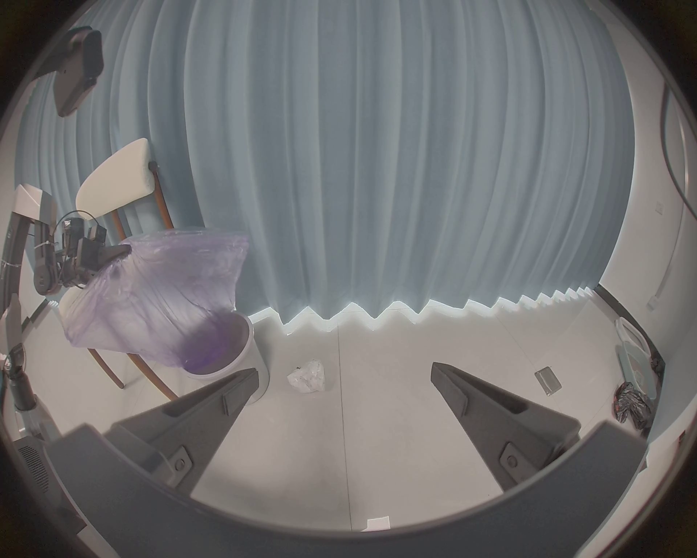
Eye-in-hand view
Operator: Okay, the point at x=431, y=441 versus the point at x=333, y=340: which one's closer to the camera?
Robot: point at x=431, y=441
Operator: How far does the point at x=448, y=126 lie from the point of view of this shot, in millimetres?
Robot: 397
Operator: what is distance of the point at x=449, y=164 to the camera
Measure in millimetres.
Robot: 453
Operator: How far is the point at x=448, y=126 from the point at x=502, y=253, in millimetres?
Robot: 510
Operator: The point at x=316, y=408 is less than 300 millimetres from camera, true?
Robot: No.
Operator: Give me the range from the camera to the point at x=502, y=253. Measure in millimetres.
Robot: 615
